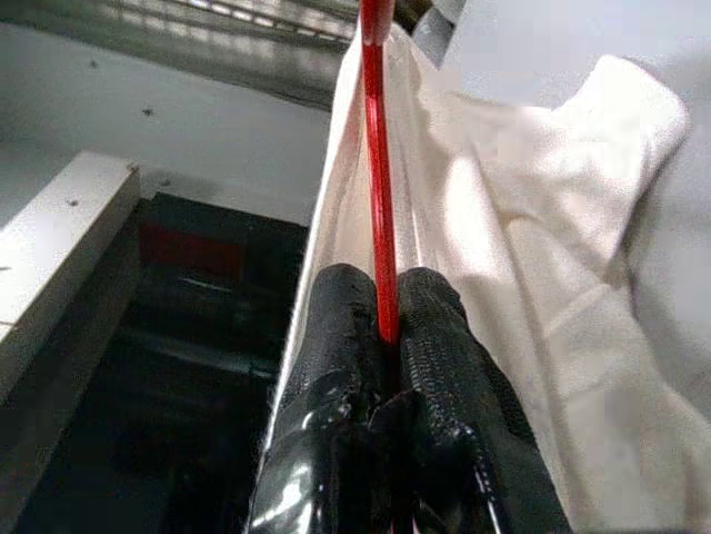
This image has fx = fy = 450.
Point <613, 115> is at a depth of 24 centimeters.
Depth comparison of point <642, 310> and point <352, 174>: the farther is point <642, 310>.
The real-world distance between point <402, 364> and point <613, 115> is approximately 23 centimeters.
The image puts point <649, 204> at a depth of 20 centimeters.
